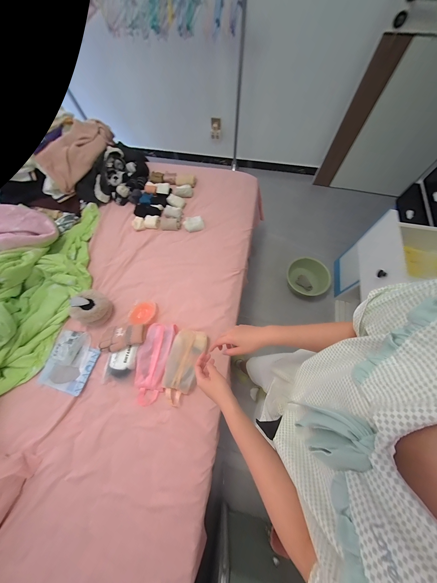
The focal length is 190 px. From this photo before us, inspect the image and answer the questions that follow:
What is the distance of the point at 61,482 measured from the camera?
64.7 cm

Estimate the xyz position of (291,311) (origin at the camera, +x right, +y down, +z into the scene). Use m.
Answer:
(0.578, 0.160, 1.501)

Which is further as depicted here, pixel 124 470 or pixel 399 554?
pixel 124 470

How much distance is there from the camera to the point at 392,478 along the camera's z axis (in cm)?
14.9

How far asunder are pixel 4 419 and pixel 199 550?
0.857 meters

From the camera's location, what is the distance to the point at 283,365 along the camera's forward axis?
53.2 centimetres

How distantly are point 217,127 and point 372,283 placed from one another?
189.9 centimetres

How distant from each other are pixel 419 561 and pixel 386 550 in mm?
20

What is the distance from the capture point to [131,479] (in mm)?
651

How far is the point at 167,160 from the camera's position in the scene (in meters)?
2.157

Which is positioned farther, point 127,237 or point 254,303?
point 254,303

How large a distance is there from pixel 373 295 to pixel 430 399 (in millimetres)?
176

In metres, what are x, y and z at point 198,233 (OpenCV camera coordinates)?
(-0.104, -0.308, 1.005)

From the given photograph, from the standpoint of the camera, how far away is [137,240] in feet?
3.302

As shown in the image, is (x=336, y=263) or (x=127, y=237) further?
(x=336, y=263)

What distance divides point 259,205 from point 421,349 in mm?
1272

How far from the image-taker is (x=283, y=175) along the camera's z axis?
6.273 ft

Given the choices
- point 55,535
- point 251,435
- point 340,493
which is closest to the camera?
point 340,493

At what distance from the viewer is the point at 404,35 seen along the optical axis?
1.045 meters

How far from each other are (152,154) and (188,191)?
4.927 feet

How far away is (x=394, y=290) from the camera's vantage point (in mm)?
305

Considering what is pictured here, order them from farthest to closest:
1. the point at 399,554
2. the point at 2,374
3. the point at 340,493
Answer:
the point at 2,374, the point at 340,493, the point at 399,554

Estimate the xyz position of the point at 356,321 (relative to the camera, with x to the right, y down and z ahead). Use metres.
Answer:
(0.231, 0.051, 0.318)
